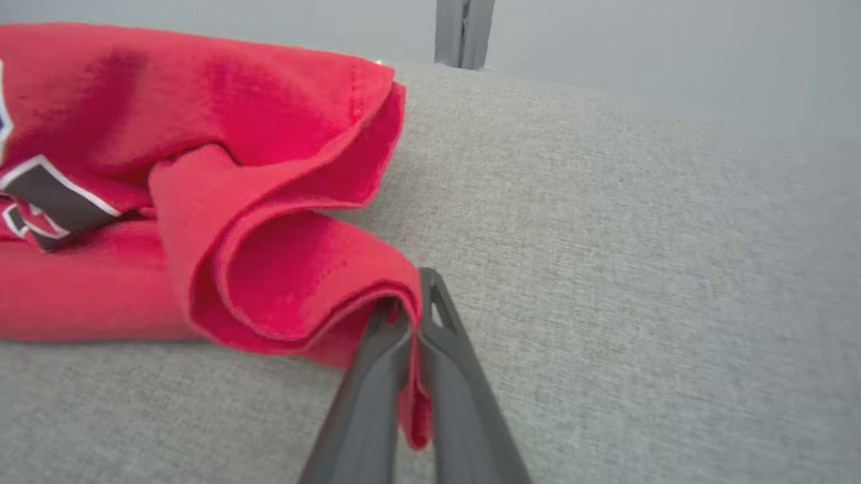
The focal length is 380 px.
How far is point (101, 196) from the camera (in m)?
0.139
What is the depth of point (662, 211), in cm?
17.3
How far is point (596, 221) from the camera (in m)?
0.168
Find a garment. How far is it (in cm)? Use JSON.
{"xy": [115, 222], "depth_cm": 14.6}
